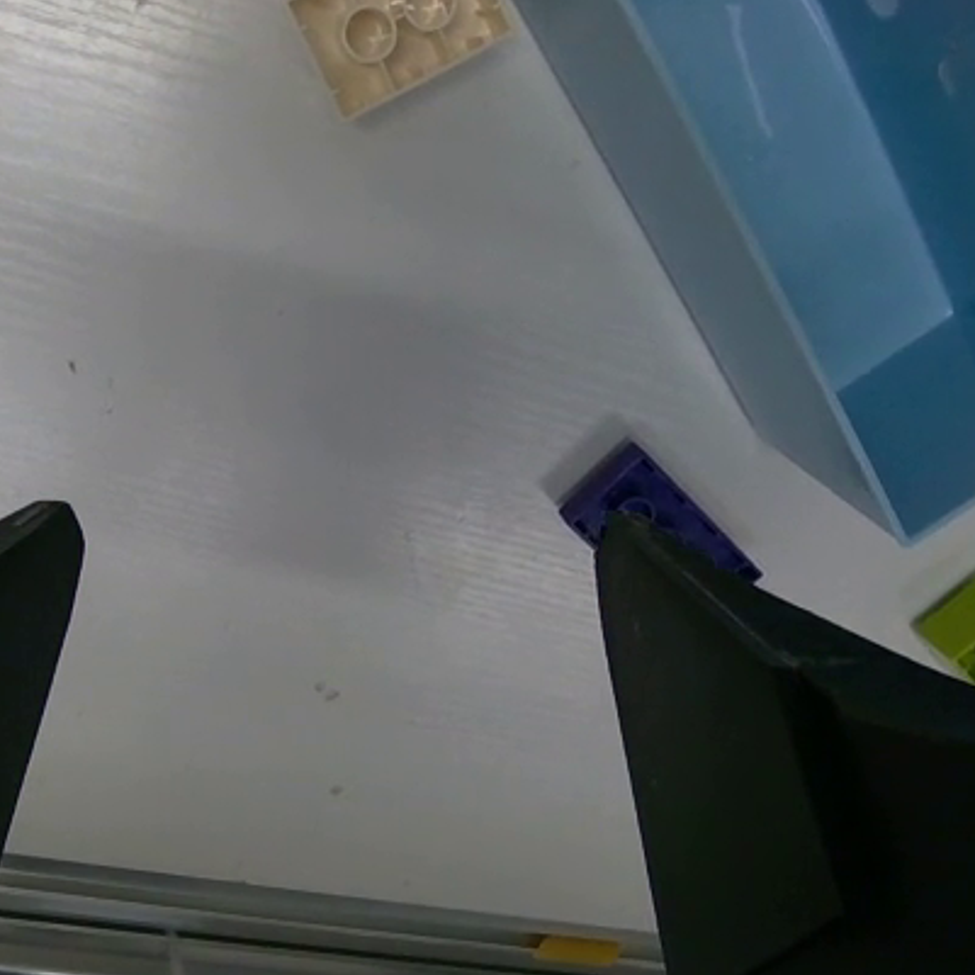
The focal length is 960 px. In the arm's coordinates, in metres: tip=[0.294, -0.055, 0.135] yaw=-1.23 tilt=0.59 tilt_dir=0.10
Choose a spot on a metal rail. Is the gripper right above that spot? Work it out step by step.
Metal rail: at (317, 927)
Spot straight below the gripper: (275, 344)
Error right in the picture ≈ 0.011 m
Error up in the picture ≈ -0.219 m
Picture right, in the arm's axes = (cos(yaw), sin(yaw)) = (cos(-1.23), sin(-1.23)) = (0.334, -0.942)
Picture up, in the arm's axes = (-sin(yaw), cos(yaw)) = (0.942, 0.334)
Move = error right × picture right + error up × picture up = 0.011 × (0.334, -0.942) + (-0.219) × (0.942, 0.334) = (-0.203, -0.084) m
New position = tip + move = (0.294, -0.055) + (-0.203, -0.084) = (0.091, -0.139) m
Length of the move = √((-0.203)² + (-0.084)²) = 0.220 m
Lined up (within 0.02 m)? 0.220 ≥ 0.02, so no
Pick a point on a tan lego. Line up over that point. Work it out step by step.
Tan lego: at (399, 18)
Spot straight below the gripper: (275, 344)
Error right in the picture ≈ 0.030 m
Error up in the picture ≈ 0.084 m
Picture right, in the arm's axes = (cos(yaw), sin(yaw)) = (cos(-1.23), sin(-1.23)) = (0.334, -0.942)
Picture up, in the arm's axes = (-sin(yaw), cos(yaw)) = (0.942, 0.334)
Move = error right × picture right + error up × picture up = 0.030 × (0.334, -0.942) + 0.084 × (0.942, 0.334) = (0.089, 0.000) m
New position = tip + move = (0.294, -0.055) + (0.089, 0.000) = (0.383, -0.055) m
Length of the move = √(0.089² + 0.000²) = 0.089 m
Already lined up (within 0.02 m)? 0.089 ≥ 0.02, so no
